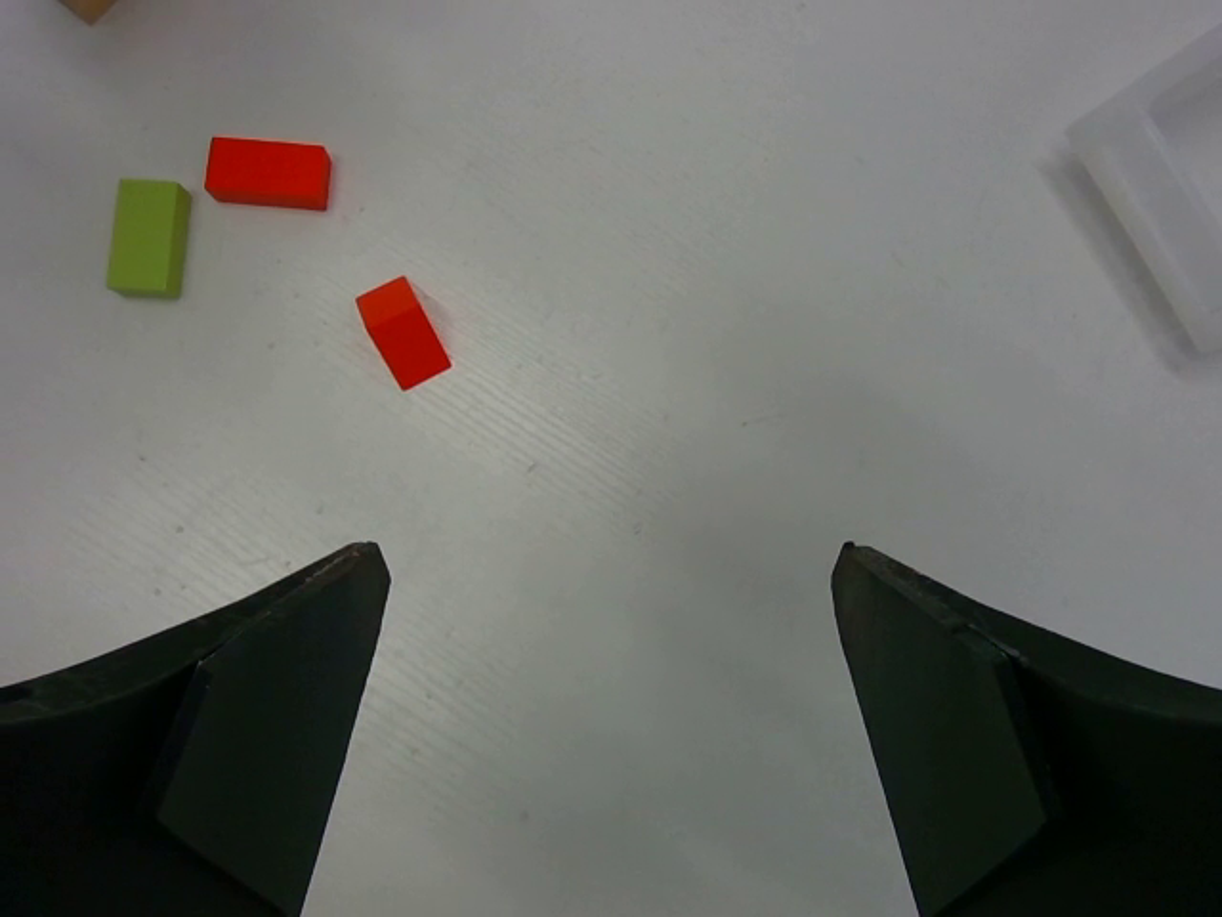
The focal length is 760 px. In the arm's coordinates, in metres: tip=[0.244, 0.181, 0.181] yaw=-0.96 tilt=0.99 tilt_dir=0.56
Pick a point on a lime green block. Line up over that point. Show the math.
Lime green block: pixel (149, 209)
Going straight down, the gripper lands at: (581, 557)
Gap right in the picture ≈ -0.187 m
Gap up in the picture ≈ 0.149 m
Picture right, in the arm's axes = (cos(yaw), sin(yaw)) = (cos(-0.96), sin(-0.96)) = (0.574, -0.819)
Picture up, in the arm's axes = (-sin(yaw), cos(yaw)) = (0.819, 0.574)
Move = gap right × picture right + gap up × picture up = -0.187 × (0.574, -0.819) + 0.149 × (0.819, 0.574) = (0.015, 0.239) m
Goal = tip + move = (0.244, 0.181) + (0.015, 0.239) = (0.259, 0.420) m
Length of the move = √(0.015² + 0.239²) = 0.239 m
Lined up before the move (within 0.02 m)? 0.239 ≥ 0.02, so no
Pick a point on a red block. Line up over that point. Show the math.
Red block: pixel (273, 172)
Going straight down, the gripper lands at: (581, 557)
Gap right in the picture ≈ -0.135 m
Gap up in the picture ≈ 0.166 m
Picture right, in the arm's axes = (cos(yaw), sin(yaw)) = (cos(-0.96), sin(-0.96)) = (0.574, -0.819)
Picture up, in the arm's axes = (-sin(yaw), cos(yaw)) = (0.819, 0.574)
Move = gap right × picture right + gap up × picture up = -0.135 × (0.574, -0.819) + 0.166 × (0.819, 0.574) = (0.058, 0.206) m
Goal = tip + move = (0.244, 0.181) + (0.058, 0.206) = (0.302, 0.387) m
Length of the move = √(0.058² + 0.206²) = 0.214 m
Lined up before the move (within 0.02 m)? 0.214 ≥ 0.02, so no
